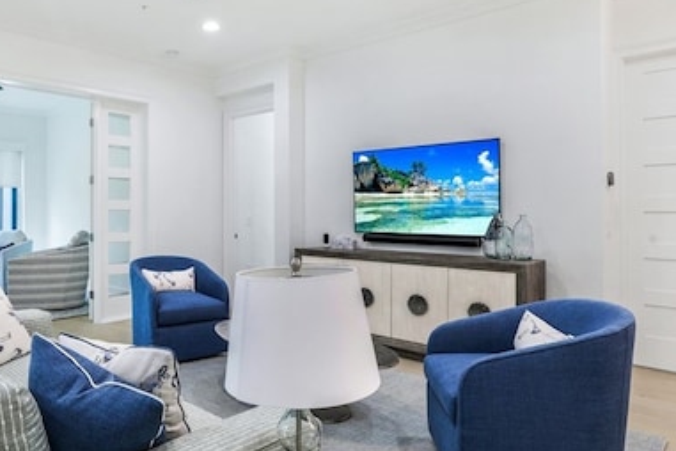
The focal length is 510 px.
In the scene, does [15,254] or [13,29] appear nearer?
[13,29]

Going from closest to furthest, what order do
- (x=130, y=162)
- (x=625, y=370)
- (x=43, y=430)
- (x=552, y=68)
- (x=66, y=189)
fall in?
(x=43, y=430) < (x=625, y=370) < (x=552, y=68) < (x=130, y=162) < (x=66, y=189)

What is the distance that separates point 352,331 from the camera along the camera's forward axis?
1.12 metres

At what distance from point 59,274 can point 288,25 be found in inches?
138

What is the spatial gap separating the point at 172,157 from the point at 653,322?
4482mm

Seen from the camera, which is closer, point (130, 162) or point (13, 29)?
point (13, 29)

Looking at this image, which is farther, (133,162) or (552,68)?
(133,162)

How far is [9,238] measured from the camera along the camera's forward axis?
644cm

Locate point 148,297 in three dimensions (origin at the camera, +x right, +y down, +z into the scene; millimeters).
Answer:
(-1406, 531, 3577)

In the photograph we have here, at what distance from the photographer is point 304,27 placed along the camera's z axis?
14.8 ft

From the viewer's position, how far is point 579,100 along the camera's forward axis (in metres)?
3.86

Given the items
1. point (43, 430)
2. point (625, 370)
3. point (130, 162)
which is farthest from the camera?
point (130, 162)

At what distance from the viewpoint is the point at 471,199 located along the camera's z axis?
4215 millimetres

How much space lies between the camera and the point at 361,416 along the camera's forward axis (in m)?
2.95

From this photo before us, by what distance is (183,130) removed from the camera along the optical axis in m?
5.51

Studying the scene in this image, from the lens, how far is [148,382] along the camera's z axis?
1.33m

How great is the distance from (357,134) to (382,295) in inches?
61.3

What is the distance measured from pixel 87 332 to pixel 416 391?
3.05 meters

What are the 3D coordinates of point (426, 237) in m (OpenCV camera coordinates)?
(0.70, 0.09, 4.42)

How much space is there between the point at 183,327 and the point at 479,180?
253 cm

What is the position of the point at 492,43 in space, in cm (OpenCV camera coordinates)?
(115, -141, 417)

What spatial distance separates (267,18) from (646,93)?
289 centimetres

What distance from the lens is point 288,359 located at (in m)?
1.05
